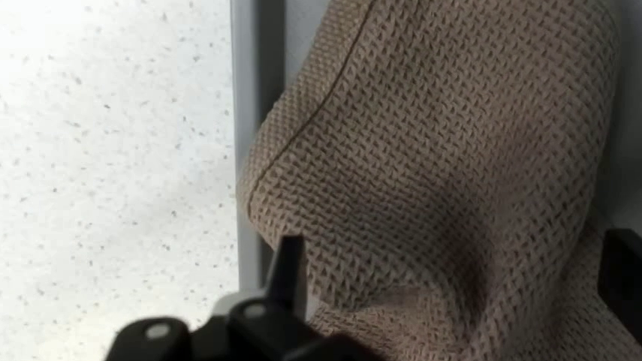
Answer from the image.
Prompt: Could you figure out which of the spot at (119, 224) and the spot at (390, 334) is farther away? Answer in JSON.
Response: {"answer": "spot at (119, 224)"}

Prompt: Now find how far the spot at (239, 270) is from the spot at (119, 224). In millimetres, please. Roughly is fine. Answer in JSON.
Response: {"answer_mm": 69}

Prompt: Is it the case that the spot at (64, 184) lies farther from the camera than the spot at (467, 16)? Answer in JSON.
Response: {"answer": true}

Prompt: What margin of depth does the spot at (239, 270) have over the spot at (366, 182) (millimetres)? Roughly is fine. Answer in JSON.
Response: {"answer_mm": 40}

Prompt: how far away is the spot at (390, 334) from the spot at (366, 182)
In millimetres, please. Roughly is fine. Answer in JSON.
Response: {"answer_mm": 74}

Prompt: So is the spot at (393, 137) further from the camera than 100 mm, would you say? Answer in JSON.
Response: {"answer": true}

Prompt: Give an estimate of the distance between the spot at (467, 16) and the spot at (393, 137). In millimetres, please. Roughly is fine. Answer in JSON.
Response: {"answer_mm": 58}

